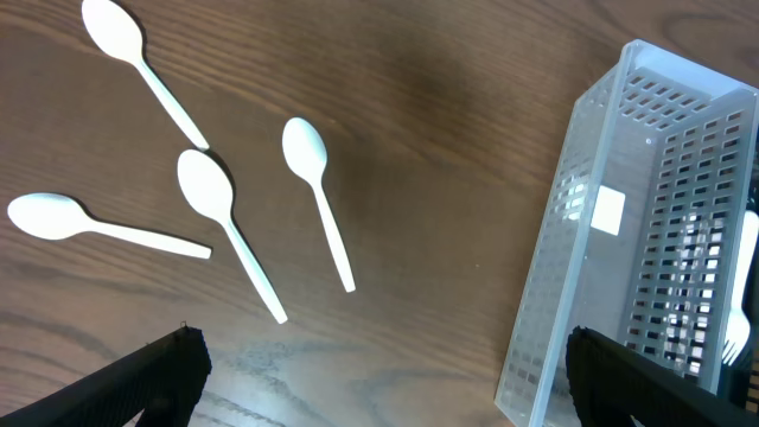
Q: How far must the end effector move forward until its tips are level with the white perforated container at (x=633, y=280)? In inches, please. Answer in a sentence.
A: Only counting the approach direction, the white perforated container at (x=633, y=280) is forward of the fingertip plane by 9.4 in.
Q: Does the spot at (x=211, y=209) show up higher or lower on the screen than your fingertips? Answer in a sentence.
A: The spot at (x=211, y=209) is higher in the 2D image.
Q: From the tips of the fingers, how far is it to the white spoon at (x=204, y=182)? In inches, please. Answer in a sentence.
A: The Euclidean distance from the gripper fingertips to the white spoon at (x=204, y=182) is 11.6 in.
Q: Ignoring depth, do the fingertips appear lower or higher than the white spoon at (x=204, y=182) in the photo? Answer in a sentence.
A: The fingertips are lower in the photo.
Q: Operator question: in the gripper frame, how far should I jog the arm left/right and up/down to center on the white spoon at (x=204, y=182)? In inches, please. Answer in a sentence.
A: The alignment correction needed for the white spoon at (x=204, y=182) in the end effector's frame is 6.1 in left and 2.0 in down.
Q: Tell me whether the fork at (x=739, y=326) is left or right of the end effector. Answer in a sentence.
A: To center on the fork at (x=739, y=326), the arm must translate right.
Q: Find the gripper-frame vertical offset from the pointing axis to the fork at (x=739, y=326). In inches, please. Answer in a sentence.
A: In the end effector's frame, the vertical correction needed to align with the fork at (x=739, y=326) is 7.4 in down.
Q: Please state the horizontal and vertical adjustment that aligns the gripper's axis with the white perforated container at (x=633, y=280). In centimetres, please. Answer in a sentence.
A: To center the white perforated container at (x=633, y=280) on the tool axis, the gripper moves 24.7 cm right and 15.1 cm down.
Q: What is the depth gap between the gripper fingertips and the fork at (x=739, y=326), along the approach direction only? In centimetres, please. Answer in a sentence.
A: Depth-wise, along the approach, the fork at (x=739, y=326) lies in front of the fingers by 21.4 cm.
